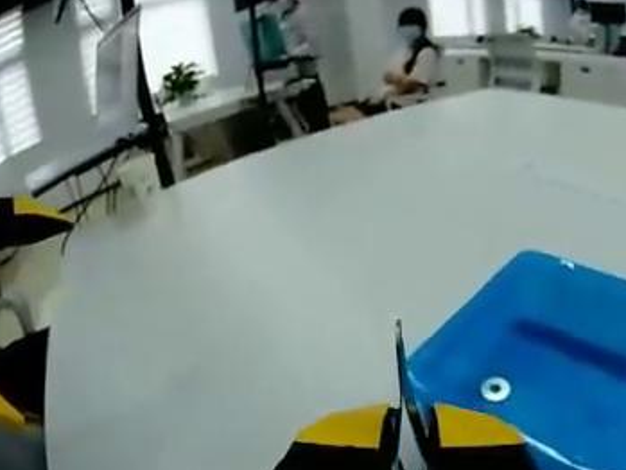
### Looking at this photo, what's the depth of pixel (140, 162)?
~57.2 cm

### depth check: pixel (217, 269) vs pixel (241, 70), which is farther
pixel (241, 70)

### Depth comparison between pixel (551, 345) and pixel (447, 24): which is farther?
pixel (447, 24)

